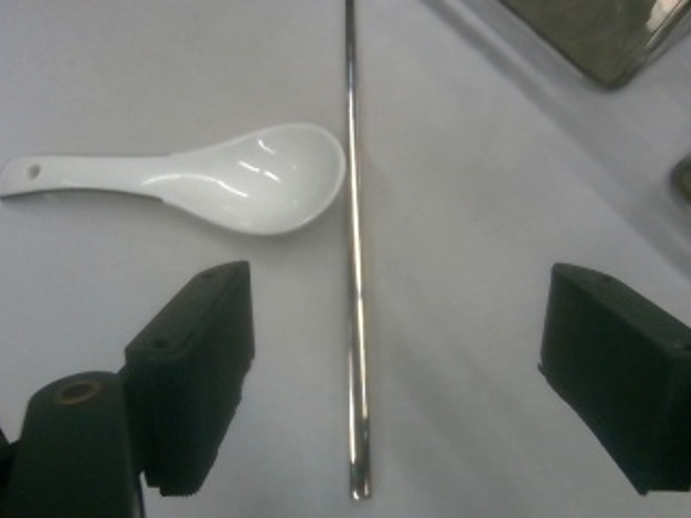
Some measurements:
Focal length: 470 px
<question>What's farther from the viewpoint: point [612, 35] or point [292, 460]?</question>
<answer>point [612, 35]</answer>
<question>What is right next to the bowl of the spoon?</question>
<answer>A thin, shiny metal rod is right next to the bowl of the spoon.</answer>
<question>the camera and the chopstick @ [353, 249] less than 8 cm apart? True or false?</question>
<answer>False</answer>
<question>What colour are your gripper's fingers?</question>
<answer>Black, or very dark.</answer>
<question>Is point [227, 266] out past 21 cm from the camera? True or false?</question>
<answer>False</answer>
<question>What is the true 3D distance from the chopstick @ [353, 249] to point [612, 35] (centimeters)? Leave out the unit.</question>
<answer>13.9</answer>
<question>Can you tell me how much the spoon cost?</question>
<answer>No, I can't tell its price.</answer>
